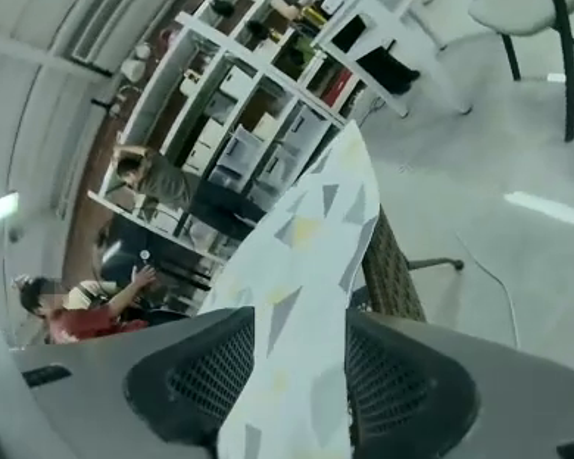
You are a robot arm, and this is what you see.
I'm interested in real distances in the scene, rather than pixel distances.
the spot at pixel 376,61 distance from the spot at pixel 177,153: 2.33 meters
d(the spot at pixel 230,178, the spot at pixel 404,206): 1.63 meters
the spot at pixel 218,69 distance from lens: 1.91 meters
proximity winner the spot at pixel 376,61 vs the spot at pixel 133,225: The spot at pixel 376,61
depth of the spot at pixel 404,206: 0.99 meters
the spot at pixel 133,102 depth: 2.04 meters
the spot at pixel 177,153 or the spot at pixel 230,178 in front: The spot at pixel 230,178
